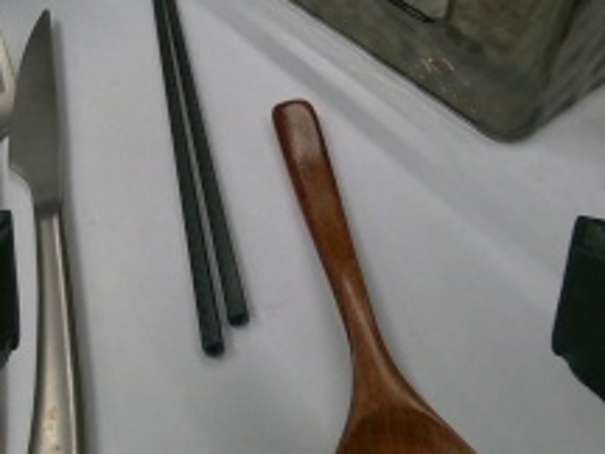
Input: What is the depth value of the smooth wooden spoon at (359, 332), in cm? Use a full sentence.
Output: The distance between the lens and the smooth wooden spoon at (359, 332) is 16.9 cm.
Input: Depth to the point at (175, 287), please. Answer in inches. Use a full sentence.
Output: In this image, the depth of the point at (175, 287) is roughly 7.4 in.
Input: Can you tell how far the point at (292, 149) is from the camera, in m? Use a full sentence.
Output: The point at (292, 149) is at a depth of 0.212 m.
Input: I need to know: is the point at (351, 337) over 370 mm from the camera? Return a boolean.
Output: false
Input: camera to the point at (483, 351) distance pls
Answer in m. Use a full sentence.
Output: Seen from the camera, the point at (483, 351) lies at a depth of 0.174 m.
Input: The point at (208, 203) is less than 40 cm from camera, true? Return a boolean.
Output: true
